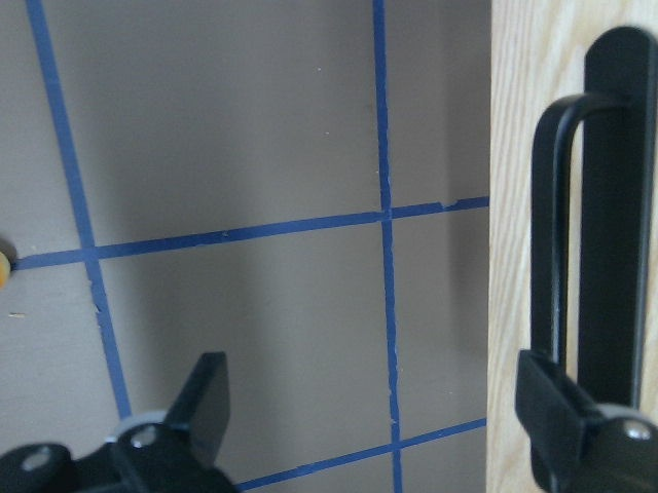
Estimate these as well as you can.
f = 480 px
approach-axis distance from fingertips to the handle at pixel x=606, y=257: 48 mm
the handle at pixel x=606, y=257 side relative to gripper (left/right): right
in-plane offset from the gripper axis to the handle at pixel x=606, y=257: 99 mm to the right and 25 mm up
